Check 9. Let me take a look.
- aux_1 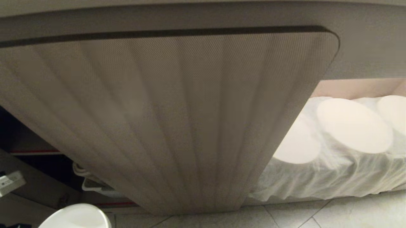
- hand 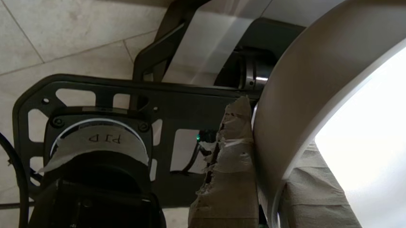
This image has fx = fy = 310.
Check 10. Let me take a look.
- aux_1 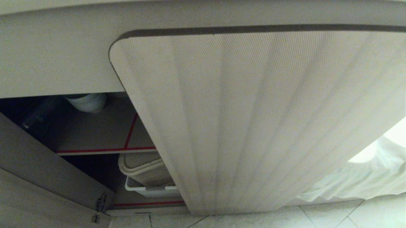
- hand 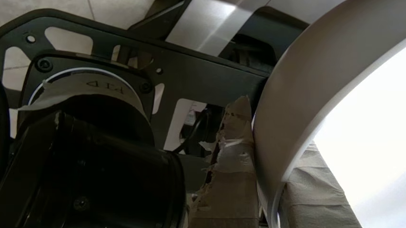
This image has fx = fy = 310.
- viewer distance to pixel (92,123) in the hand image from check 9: 12.0 inches
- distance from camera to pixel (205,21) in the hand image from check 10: 19.2 inches
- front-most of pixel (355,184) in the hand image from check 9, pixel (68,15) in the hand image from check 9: Pixel (355,184) in the hand image from check 9
